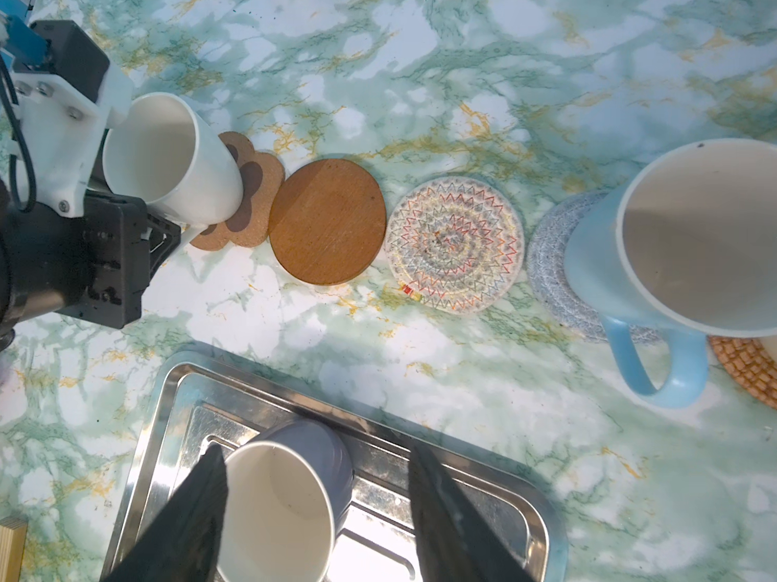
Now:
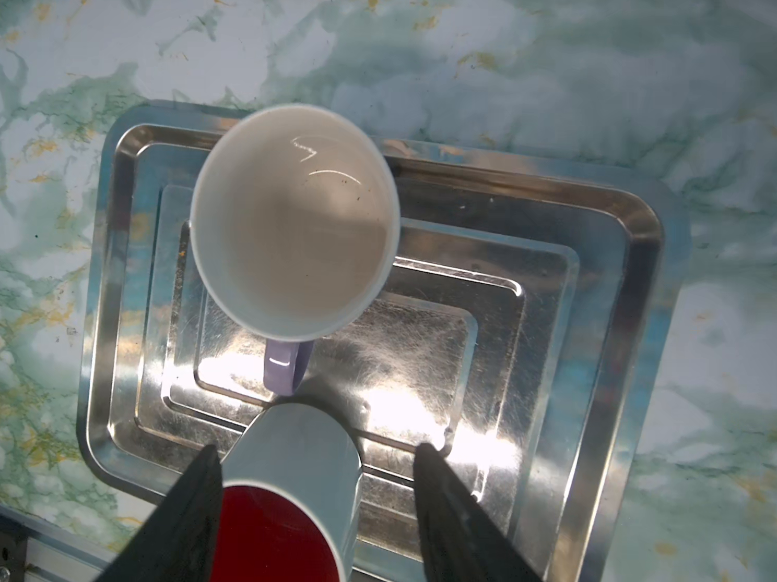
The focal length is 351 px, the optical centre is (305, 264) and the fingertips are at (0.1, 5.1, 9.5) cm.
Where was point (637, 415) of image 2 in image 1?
out of view
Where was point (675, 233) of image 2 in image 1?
[557, 540]
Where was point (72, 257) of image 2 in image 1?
[120, 443]
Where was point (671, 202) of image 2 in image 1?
[554, 512]
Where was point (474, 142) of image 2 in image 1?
[417, 426]
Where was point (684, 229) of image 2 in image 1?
[565, 537]
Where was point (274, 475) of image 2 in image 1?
out of view
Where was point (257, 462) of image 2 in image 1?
out of view
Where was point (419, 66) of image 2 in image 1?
[380, 361]
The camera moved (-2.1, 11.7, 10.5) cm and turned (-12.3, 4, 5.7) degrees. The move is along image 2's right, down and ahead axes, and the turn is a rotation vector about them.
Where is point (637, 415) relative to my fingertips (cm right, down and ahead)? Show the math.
In image 1: out of view, so can't triangulate
Depth ≈ 18.7 cm
Right of the camera ≈ 17.7 cm
Down from the camera ≈ 7.6 cm
Offset = (right, down, depth) − fingertips = (17.7, 7.6, 18.7) − (0.1, 5.1, 9.5) = (17.6, 2.5, 9.2) cm
Is that point where the fingertips would close? no
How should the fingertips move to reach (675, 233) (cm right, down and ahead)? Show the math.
In image 1: (557, 540)
Lens distortion: small, but non-square pixels can throw off triangulation
Depth ≈ 17.9 cm
Right of the camera = (x − centre x) × depth / focal length = (675 − 305) × 17.9 / 351 = 18.9 cm
Down from the camera = (y − centre y) × depth / focal length = (233 − 264) × 17.9 / 351 = -1.6 cm
Offset = (right, down, depth) − fingertips = (18.9, -1.6, 17.9) − (0.1, 5.1, 9.5) = (18.8, -6.7, 8.4) cm
Is that point where the fingertips would close? no
